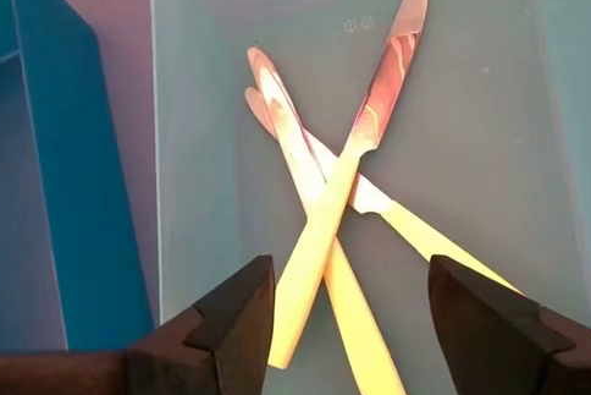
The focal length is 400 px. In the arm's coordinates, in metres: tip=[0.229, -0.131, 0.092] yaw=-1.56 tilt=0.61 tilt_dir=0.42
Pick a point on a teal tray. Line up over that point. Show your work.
Teal tray: at (586, 168)
Going straight down, the gripper lands at: (384, 286)
Offset right in the image ≈ 0.098 m
Offset up in the image ≈ 0.054 m
Image right, in the arm's axes = (cos(yaw), sin(yaw)) = (cos(-1.56), sin(-1.56)) = (0.011, -1.000)
Image up, in the arm's axes = (-sin(yaw), cos(yaw)) = (1.000, 0.011)
Move = offset right × image right + offset up × image up = 0.098 × (0.011, -1.000) + 0.054 × (1.000, 0.011) = (0.055, -0.097) m
Target = tip + move = (0.229, -0.131) + (0.055, -0.097) = (0.284, -0.228) m
Length of the move = √(0.055² + (-0.097)²) = 0.112 m
Lined up already (within 0.02 m)? 0.112 ≥ 0.02, so no
